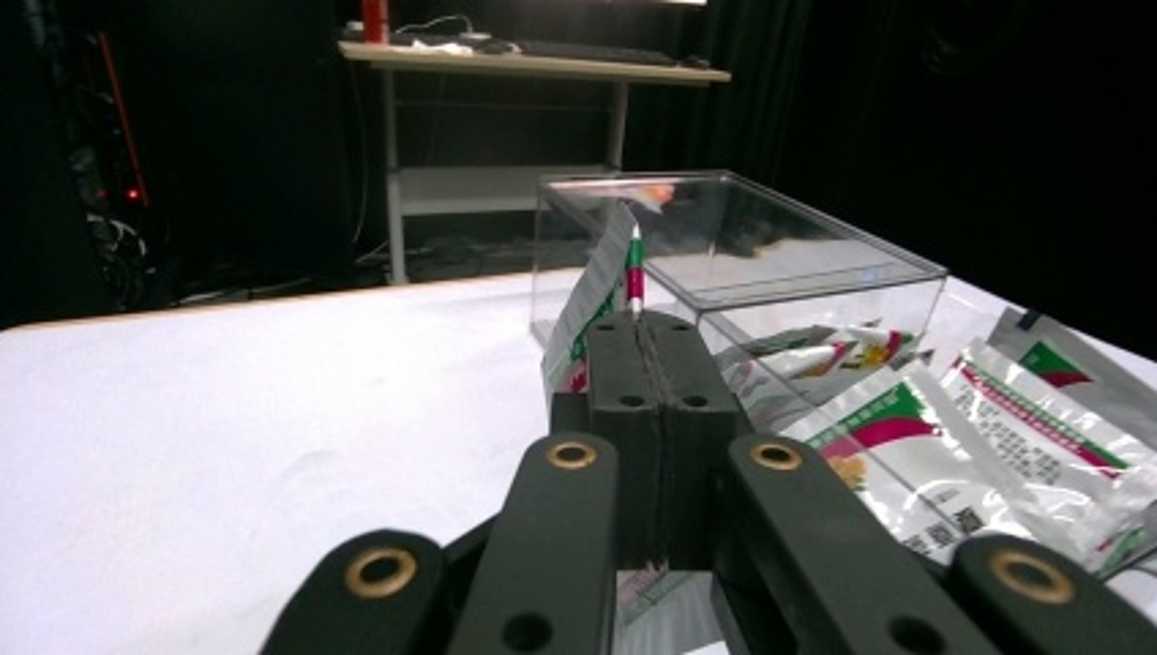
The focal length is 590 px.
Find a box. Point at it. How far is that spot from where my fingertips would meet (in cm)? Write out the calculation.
Where the fingertips would meet: at (629, 367), depth: about 11.4 cm
Box: at (765, 290), depth: about 26.3 cm
Ahead = object depth - fingertip depth = 26.3 - 11.4 = 14.9 cm
Right of the fingertips: about 7.3 cm
Down from the fingertips: about -2.4 cm
Total distance = sqrt(ahead^2 + right^2 + down^2) = sqrt(14.9^2 + 7.3^2 + (-2.4)^2) = 16.8 cm
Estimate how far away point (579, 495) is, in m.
0.06
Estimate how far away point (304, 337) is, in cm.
39.8
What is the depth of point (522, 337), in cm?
42.2
